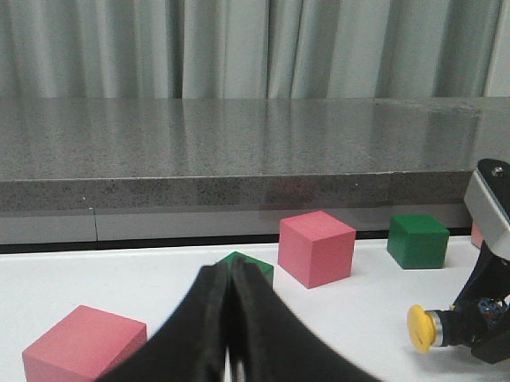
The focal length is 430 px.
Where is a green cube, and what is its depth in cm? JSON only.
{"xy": [416, 244], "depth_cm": 49.3}
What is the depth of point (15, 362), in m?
0.37
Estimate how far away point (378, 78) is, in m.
1.16
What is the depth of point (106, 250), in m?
0.54
